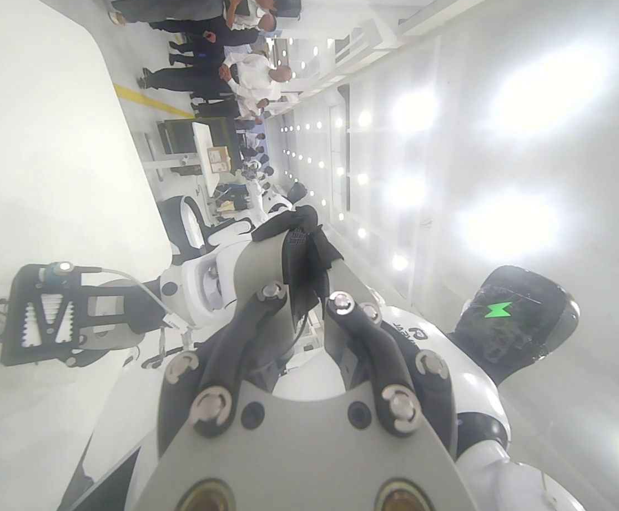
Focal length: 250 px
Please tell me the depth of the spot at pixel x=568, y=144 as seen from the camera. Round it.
2.8 m.

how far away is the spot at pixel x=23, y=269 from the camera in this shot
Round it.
0.2 m.

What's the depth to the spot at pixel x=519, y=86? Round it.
3.0 m.

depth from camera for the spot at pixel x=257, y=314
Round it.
0.1 m.

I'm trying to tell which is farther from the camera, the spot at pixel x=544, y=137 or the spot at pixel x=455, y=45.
The spot at pixel x=455, y=45.

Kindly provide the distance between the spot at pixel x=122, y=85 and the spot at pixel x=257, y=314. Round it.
3.1 m.

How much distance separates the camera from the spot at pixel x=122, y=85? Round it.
2.2 m.

